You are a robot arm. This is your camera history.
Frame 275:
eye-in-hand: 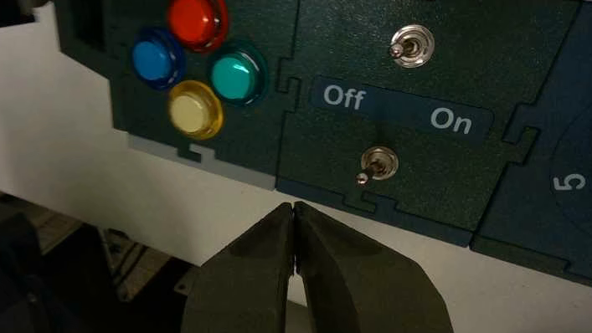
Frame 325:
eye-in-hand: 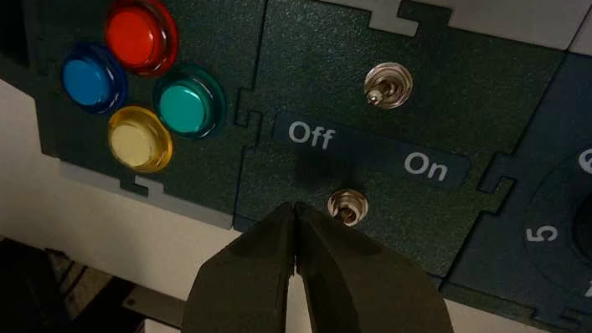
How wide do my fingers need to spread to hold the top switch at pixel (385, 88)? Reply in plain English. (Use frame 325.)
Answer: Around 0.017 meters across.
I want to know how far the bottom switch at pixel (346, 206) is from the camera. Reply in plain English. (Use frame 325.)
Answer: Looks like 0.149 meters.
